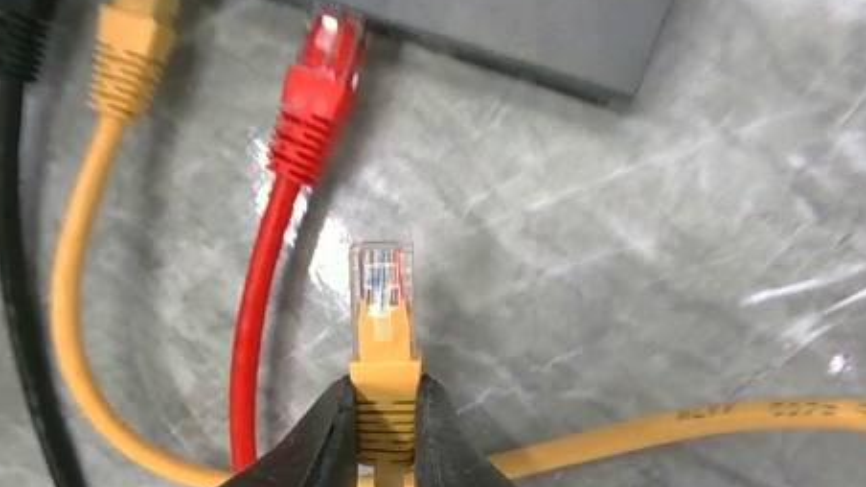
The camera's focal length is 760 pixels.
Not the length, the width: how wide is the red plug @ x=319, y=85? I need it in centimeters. 1.4
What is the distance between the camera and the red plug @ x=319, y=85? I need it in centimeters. 14.8
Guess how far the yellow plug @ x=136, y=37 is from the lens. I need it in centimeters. 15.4
